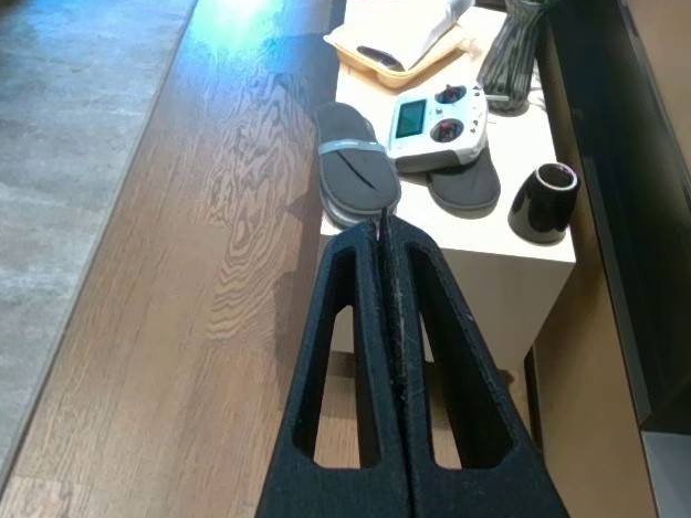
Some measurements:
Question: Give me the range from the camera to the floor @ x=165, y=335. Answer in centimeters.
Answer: About 137 centimeters.

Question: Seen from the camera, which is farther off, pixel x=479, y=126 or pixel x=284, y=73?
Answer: Pixel x=284, y=73.

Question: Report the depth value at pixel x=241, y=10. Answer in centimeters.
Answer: About 216 centimeters.

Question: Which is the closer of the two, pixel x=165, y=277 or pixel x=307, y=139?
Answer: Pixel x=165, y=277.

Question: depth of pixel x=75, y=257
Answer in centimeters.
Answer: About 147 centimeters.

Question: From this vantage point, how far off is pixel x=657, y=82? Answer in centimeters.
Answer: About 102 centimeters.

